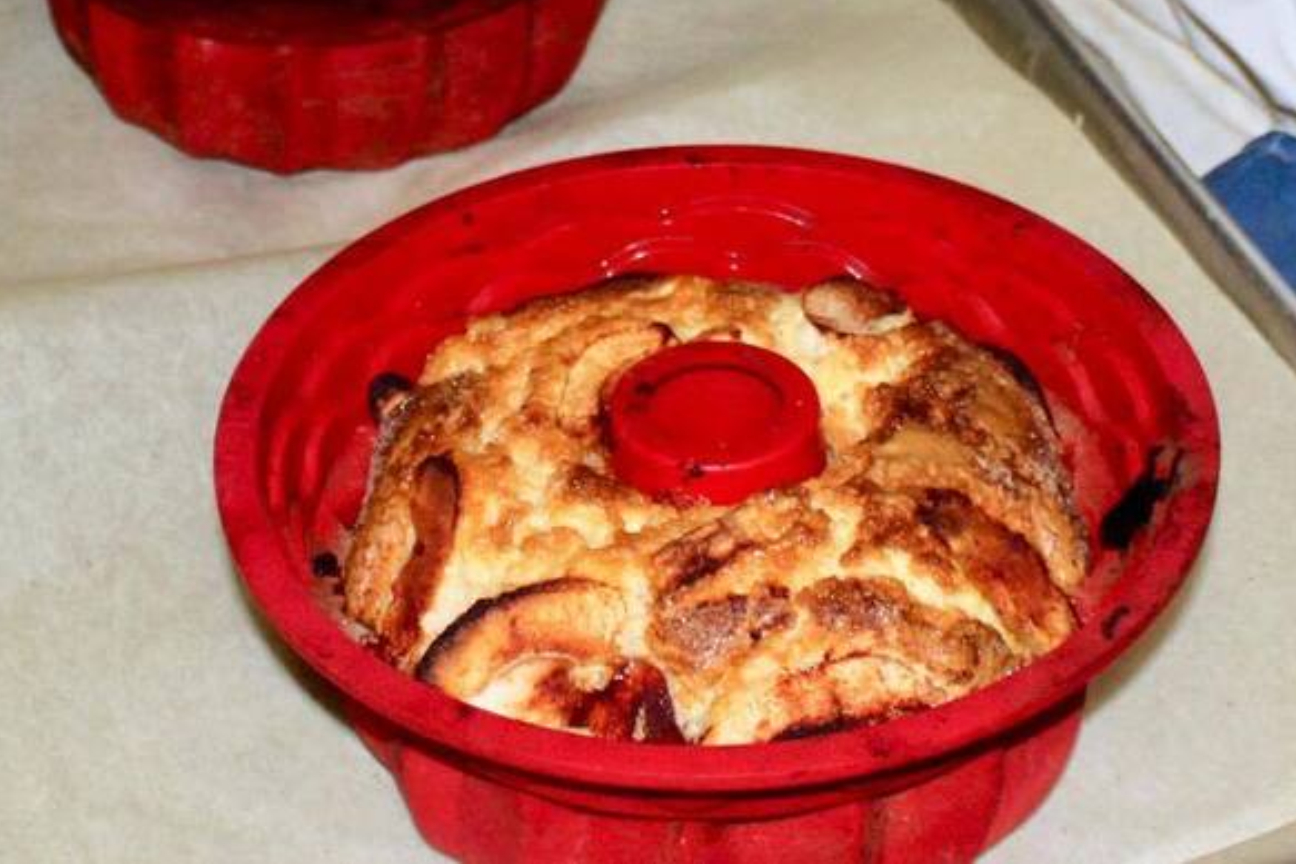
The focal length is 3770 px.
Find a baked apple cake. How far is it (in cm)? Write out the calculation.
Location: (699, 576)
Edges: (323, 556), (1074, 520)
Size in the image = sqrt((1074 - 323)^2 + (556 - 520)^2) = 752 px
True size ≈ 19.4 cm
Distance = focal length * true size / size in the image = 3770 * 19.4 / 752 = 97.3 cm
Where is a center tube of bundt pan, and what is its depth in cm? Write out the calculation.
Location: (714, 423)
Edges: (607, 423), (821, 420)
Size in the image = sqrt((821 - 607)^2 + (423 - 420)^2) = 214 px
True size ≈ 5.6 cm
Distance = focal length * true size / size in the image = 3770 * 5.6 / 214 = 98.7 cm
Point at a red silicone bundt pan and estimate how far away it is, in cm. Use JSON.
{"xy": [325, 18], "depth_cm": 117.9}
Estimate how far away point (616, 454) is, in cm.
98.2
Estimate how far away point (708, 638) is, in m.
0.94
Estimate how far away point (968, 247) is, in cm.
107.1
